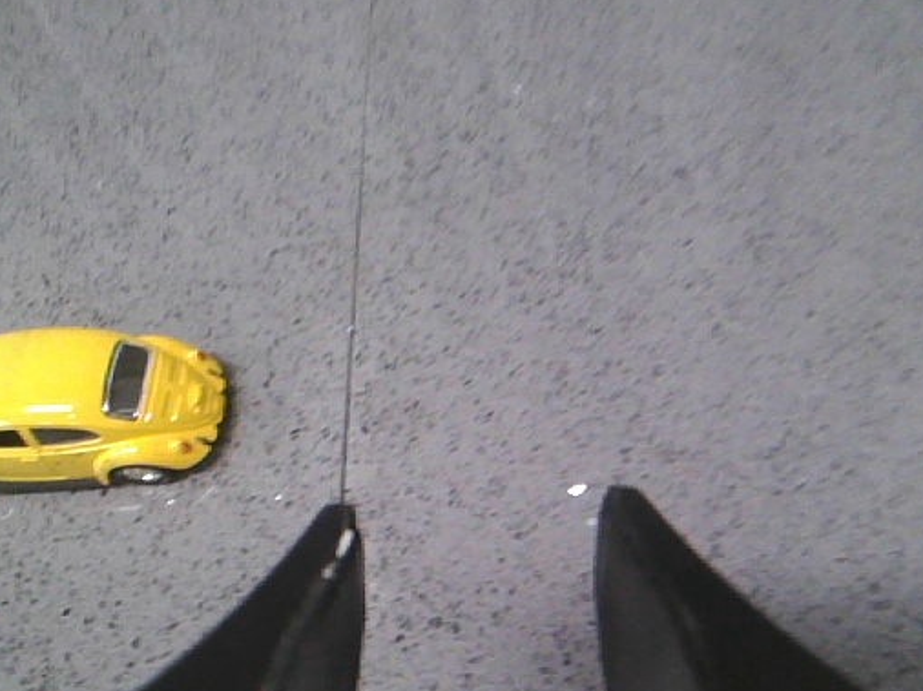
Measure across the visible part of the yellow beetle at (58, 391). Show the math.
Real size ≈ 4.7 cm
Edge pixels: (54, 329), (64, 480)
Apparent size = sqrt((64 - 54)^2 + (480 - 329)^2) = 151 px
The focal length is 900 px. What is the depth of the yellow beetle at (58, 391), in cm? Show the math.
Distance = focal length * real size / apparent size = 900 * 4.7 / 151 = 28.0 cm
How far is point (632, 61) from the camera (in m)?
0.37
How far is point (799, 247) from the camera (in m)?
0.31
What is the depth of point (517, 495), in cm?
27.3
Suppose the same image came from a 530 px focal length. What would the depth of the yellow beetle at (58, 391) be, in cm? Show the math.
Distance = focal length * real size / apparent size = 530 * 4.7 / 151 = 16.5 cm
